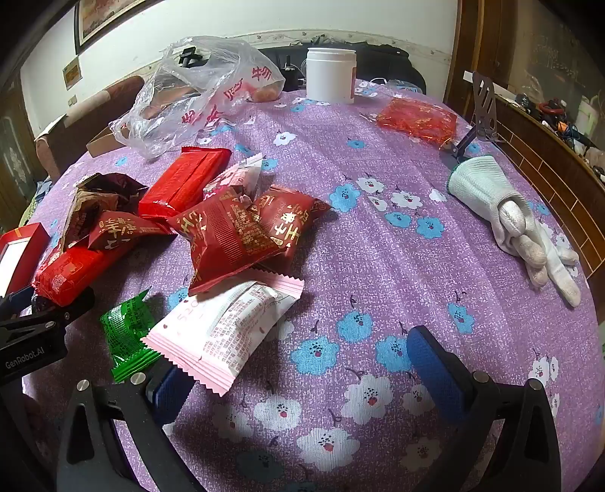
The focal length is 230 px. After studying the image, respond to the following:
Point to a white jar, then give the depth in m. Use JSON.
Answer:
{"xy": [331, 76], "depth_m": 0.281}

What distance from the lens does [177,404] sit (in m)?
0.067

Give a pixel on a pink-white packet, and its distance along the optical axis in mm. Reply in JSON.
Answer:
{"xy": [227, 329], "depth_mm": 85}

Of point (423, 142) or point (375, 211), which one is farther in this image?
point (423, 142)

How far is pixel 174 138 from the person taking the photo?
237 mm

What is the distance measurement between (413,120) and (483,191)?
0.195 metres

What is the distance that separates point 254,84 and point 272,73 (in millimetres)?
39

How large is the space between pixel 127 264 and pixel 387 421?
196 millimetres

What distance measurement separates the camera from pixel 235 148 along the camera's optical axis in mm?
211

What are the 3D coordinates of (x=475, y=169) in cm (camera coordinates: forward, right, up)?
(15.3, 14.6, 7.9)

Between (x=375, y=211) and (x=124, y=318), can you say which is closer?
(x=124, y=318)

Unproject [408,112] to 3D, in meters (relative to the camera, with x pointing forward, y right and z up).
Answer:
(0.293, 0.159, 0.236)

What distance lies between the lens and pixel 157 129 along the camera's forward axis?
22.1 centimetres

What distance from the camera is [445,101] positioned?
1.096m

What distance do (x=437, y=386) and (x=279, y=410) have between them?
2.72 inches

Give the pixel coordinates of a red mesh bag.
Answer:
(416, 117)

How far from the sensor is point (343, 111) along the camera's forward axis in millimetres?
276

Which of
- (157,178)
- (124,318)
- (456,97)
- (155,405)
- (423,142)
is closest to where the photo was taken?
(155,405)

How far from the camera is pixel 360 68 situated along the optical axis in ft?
3.299

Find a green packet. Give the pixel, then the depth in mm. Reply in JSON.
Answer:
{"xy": [129, 337], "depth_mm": 93}

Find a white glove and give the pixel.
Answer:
(518, 223)

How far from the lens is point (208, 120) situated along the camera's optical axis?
25.2 centimetres
